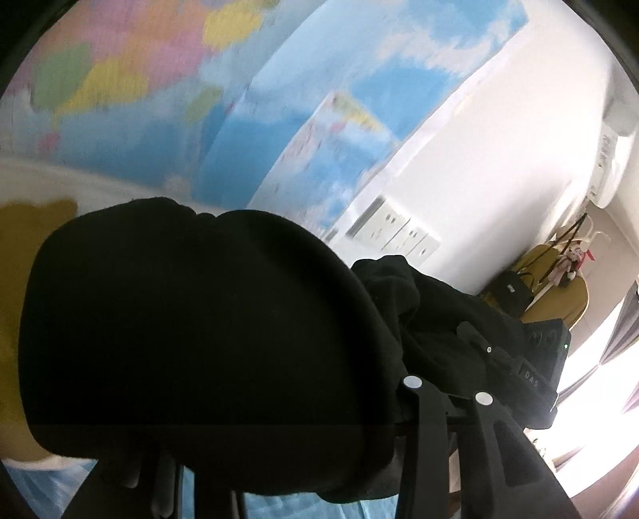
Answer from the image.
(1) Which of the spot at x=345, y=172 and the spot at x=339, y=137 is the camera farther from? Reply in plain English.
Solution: Looks like the spot at x=345, y=172.
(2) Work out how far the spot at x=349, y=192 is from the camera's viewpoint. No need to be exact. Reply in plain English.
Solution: I'd estimate 33 centimetres.
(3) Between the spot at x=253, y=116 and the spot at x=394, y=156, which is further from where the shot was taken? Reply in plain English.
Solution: The spot at x=394, y=156 is further.
